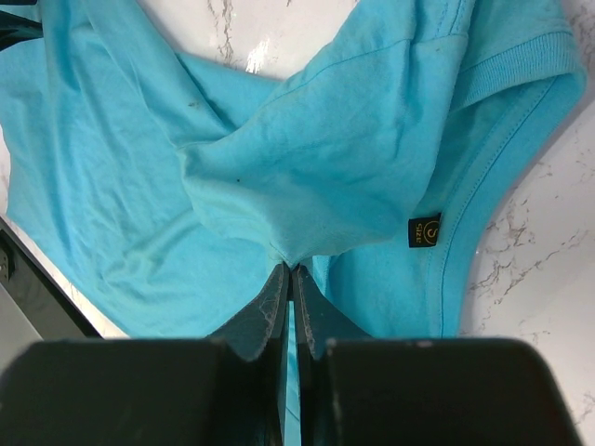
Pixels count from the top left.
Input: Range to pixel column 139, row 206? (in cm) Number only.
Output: 34.8
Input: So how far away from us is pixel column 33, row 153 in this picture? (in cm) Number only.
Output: 45.5
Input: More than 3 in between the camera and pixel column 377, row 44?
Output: Yes
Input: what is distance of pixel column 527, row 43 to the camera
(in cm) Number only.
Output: 14.7
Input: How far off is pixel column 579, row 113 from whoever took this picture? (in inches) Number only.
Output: 6.1
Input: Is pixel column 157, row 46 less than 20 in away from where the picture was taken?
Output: Yes
